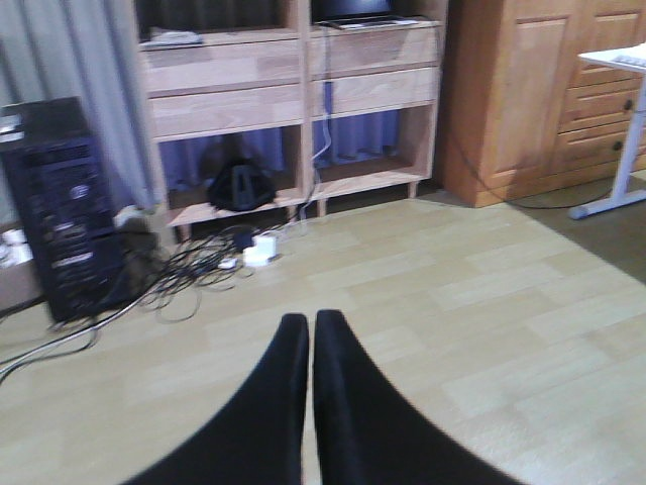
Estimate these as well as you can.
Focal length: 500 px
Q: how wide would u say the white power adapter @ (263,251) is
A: approximately 12.2 cm
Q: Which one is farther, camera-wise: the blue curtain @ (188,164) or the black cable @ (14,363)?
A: the blue curtain
